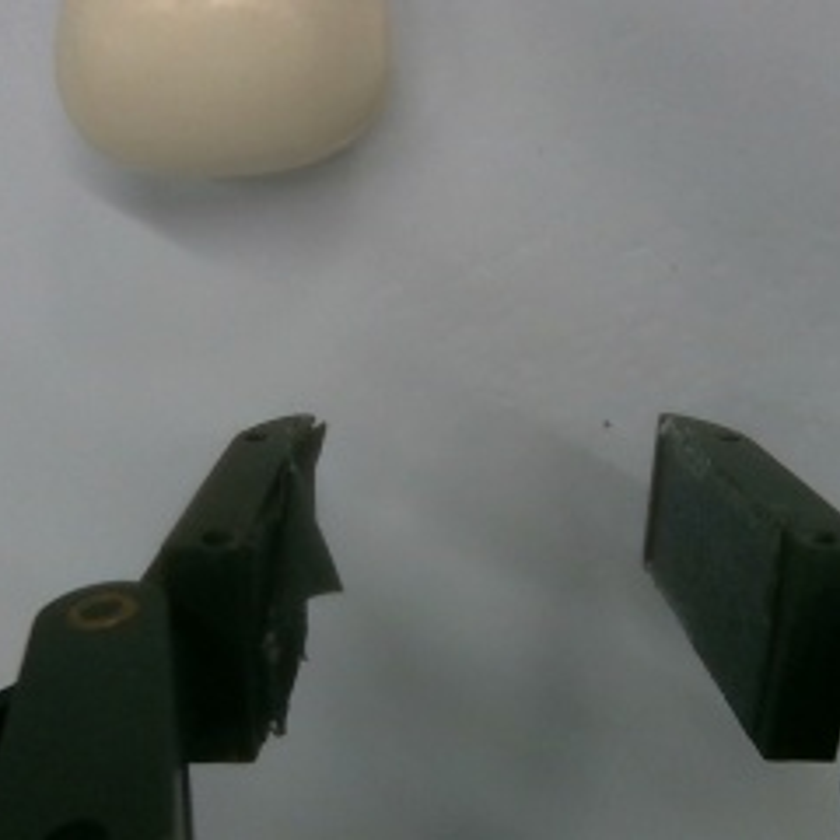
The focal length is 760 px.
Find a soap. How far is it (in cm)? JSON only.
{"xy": [222, 82], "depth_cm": 10.7}
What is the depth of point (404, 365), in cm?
13.2
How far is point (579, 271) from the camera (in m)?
0.131
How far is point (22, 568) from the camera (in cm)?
13.7
